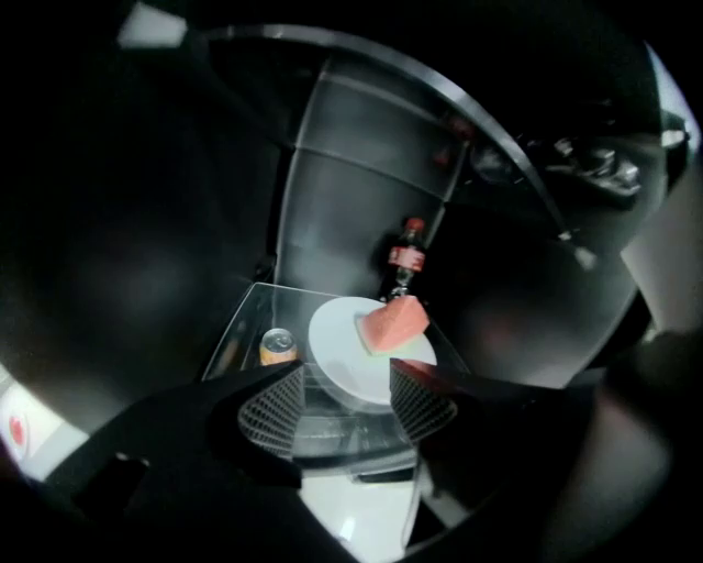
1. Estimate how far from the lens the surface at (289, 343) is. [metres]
Approx. 0.258 metres
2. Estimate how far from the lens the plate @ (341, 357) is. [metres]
Approx. 0.148 metres
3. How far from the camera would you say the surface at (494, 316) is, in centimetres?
Approx. 17.5 centimetres
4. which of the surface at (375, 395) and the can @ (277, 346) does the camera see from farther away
The can @ (277, 346)
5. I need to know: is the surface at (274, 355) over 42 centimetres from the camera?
No
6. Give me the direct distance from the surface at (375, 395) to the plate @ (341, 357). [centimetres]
Approx. 4.6 centimetres
